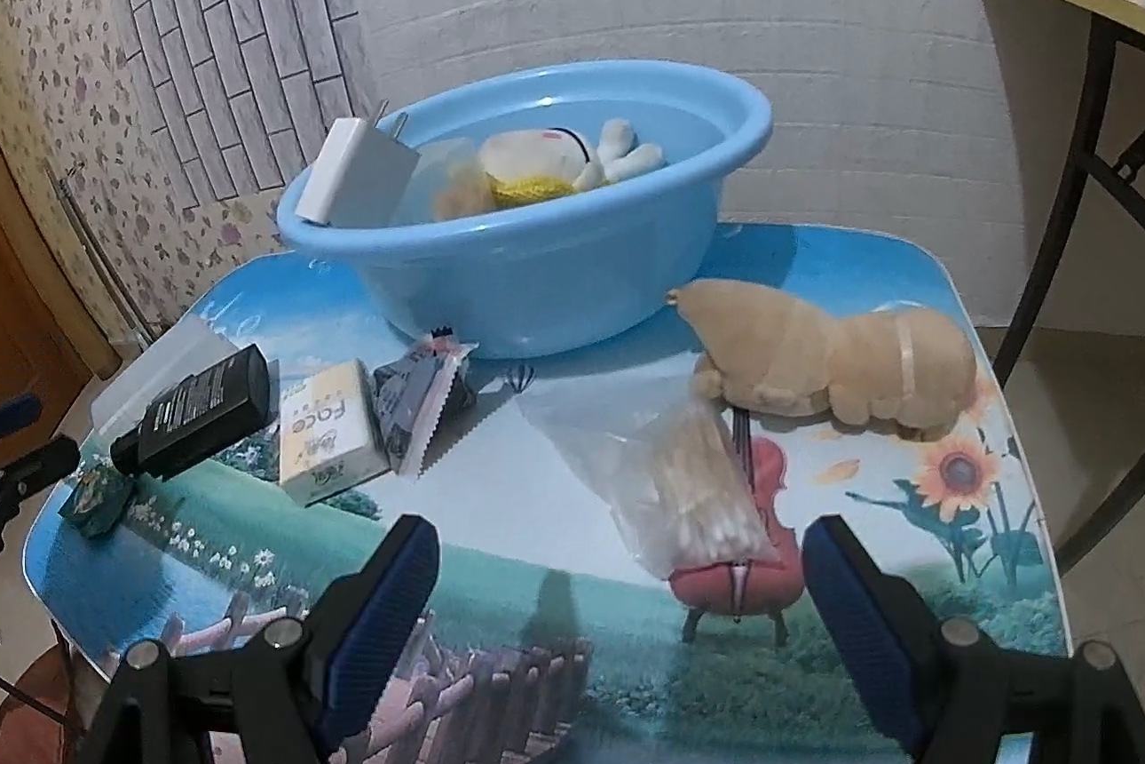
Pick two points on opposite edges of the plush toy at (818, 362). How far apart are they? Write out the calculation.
Actual span ≈ 3.8 cm
Edges: (811, 414), (825, 313)
Span in the image = √((825 - 811)² + (414 - 313)²) = 102 px
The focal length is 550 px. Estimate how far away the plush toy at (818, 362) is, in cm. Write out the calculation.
Distance from the camera = focal length × actual span / span in the image = 550 × 3.8 / 102 = 20.5 cm
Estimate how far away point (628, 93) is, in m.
0.327
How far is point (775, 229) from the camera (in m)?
0.324
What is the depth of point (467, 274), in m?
0.192
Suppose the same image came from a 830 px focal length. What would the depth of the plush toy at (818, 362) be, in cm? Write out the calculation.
Distance from the camera = focal length × actual span / span in the image = 830 × 3.8 / 102 = 30.9 cm
